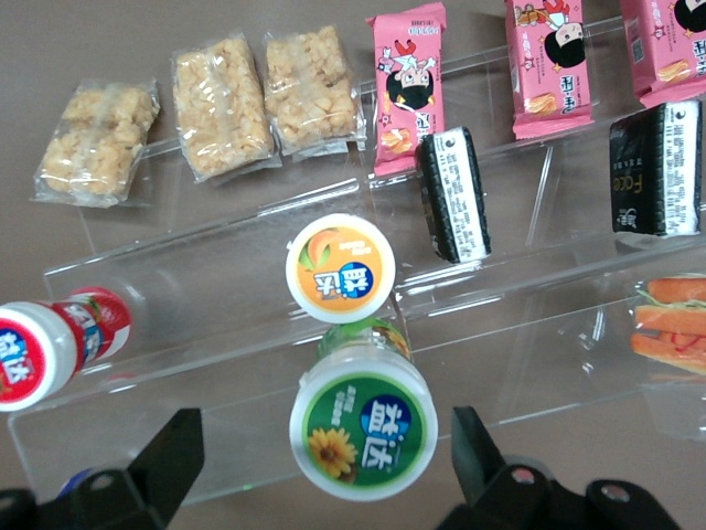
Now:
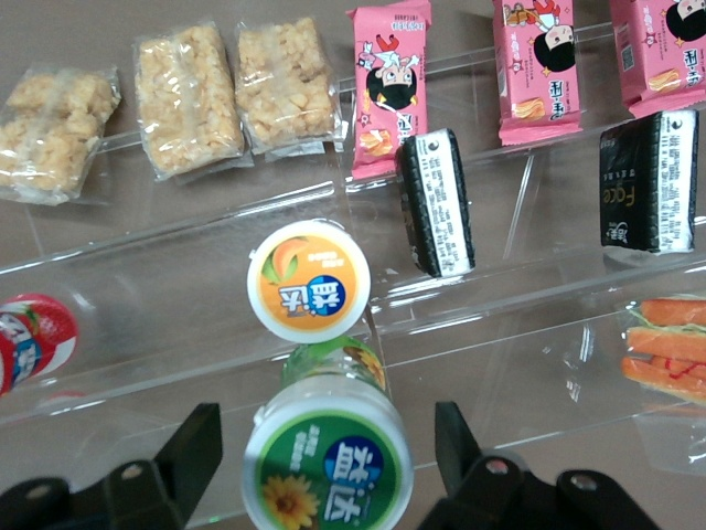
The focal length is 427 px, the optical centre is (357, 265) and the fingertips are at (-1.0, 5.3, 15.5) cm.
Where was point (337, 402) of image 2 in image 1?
[370, 366]
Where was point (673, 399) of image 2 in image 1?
[679, 371]
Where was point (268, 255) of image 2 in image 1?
[304, 245]
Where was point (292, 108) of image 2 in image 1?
[318, 112]
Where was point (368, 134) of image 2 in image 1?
[389, 133]
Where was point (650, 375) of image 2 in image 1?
[657, 350]
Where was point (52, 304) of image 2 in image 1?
[109, 295]
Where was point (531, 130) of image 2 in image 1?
[543, 124]
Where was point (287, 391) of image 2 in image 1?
[325, 360]
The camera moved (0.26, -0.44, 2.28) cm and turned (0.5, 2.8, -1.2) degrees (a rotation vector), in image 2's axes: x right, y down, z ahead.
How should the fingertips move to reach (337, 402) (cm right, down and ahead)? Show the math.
Same point in image 1: (370, 366)
Lens distortion: small
With the camera's turn undone = (370, 366) rotated by (-0.5, -2.8, 1.2) degrees = (347, 370)
Shift in y = 370 - 402 = -32 px
Pixels from centre = 370 - 265 = 105 px
Depth = (focal length * move down - pixels from centre * move ahead) / shift = (427 * (-0.44) - 105 * 2.28) / (-32) = (-187.88 - 239.4) / (-32) = -427.28 / (-32) = 13.4 cm
Right of the camera = (x - centre x) * depth / focal length = (337 - 357) * 13.4 / 427 = -0.6 cm
Down from the camera = (y - centre y) * depth / focal length = (402 - 265) * 13.4 / 427 = 4.3 cm
Offset = (right, down, depth) - fingertips = (-0.6, 4.3, 13.4) - (-1.0, 5.3, 15.5) = (0.4, -1.0, -2.1) cm
Between the fingers? maybe
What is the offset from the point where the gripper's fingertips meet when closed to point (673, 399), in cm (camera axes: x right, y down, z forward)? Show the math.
Same point in image 1: (679, 371)
Lens distortion: small
With the camera's turn undone = (679, 371) rotated by (-0.5, -2.8, 1.2) degrees = (646, 378)
Shift in x = 646 - 673 = -27 px
Pixels from centre = 646 - 357 = 289 px
Depth = (focal length * move right - pixels from centre * move ahead) / shift = (427 * 0.26 - 289 * 2.28) / (-27) = (111.02 - 658.92) / (-27) = -547.9 / (-27) = 20.3 cm
Right of the camera ≈ 15.2 cm
Down from the camera ≈ 6.4 cm
Offset = (right, down, depth) - fingertips = (15.2, 6.4, 20.3) - (-1.0, 5.3, 15.5) = (16.2, 1.1, 4.8) cm
Between the fingers? no
